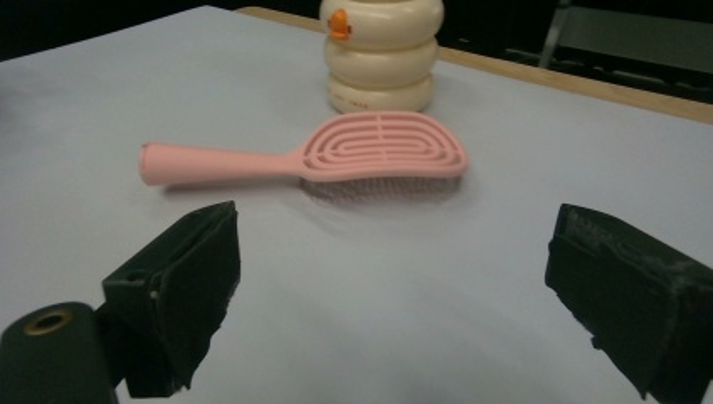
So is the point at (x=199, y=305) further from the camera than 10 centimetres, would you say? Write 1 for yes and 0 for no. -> 0
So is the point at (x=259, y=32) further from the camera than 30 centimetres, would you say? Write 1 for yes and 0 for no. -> 1
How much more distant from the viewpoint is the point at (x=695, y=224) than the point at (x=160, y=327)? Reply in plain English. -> The gap is 17.3 centimetres.
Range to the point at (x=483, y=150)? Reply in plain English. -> I'd say 30.0 centimetres.
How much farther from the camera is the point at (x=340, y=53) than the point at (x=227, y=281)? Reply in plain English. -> Roughly 21.9 centimetres farther from the camera.
